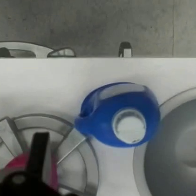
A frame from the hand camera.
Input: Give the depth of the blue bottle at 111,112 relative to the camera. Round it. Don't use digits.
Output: twenty-nine centimetres
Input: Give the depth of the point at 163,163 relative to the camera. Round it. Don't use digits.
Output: thirty-seven centimetres
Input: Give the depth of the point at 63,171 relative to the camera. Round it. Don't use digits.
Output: thirty-six centimetres
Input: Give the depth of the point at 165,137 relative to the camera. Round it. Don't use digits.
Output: thirty-six centimetres
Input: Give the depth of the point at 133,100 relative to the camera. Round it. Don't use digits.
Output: thirty-one centimetres
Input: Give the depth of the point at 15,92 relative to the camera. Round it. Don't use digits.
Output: thirty-eight centimetres
